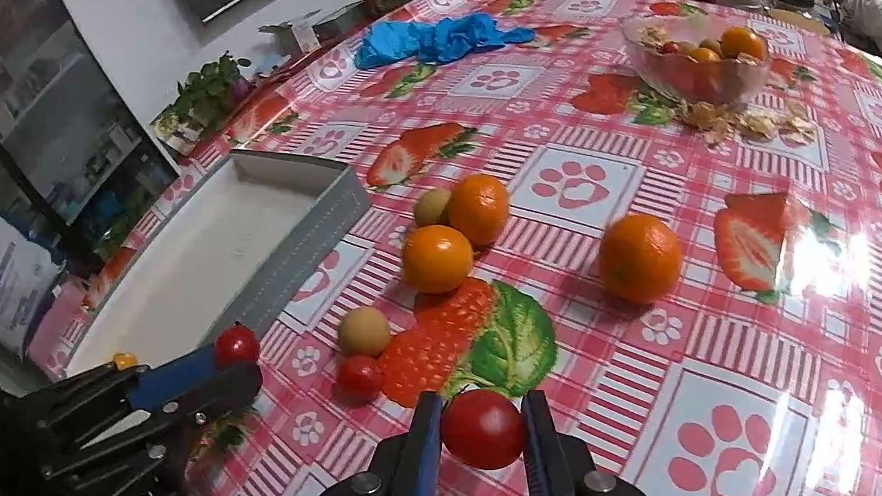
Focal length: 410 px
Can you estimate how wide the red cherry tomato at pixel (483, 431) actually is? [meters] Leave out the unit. 0.025
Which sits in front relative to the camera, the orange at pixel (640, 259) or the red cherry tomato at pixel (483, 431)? red cherry tomato
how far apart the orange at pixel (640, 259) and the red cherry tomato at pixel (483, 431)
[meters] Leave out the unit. 0.098
